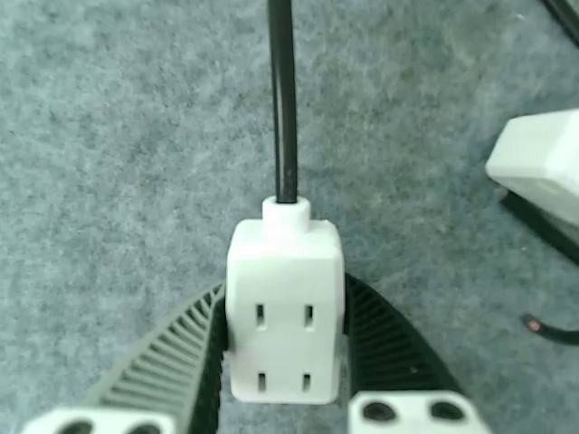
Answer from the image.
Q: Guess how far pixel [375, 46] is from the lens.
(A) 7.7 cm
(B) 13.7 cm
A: (B)
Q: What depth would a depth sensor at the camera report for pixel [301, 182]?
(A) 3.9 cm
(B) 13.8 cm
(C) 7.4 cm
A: (B)
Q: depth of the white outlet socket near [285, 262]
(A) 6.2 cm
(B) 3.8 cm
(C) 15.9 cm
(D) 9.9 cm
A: (D)
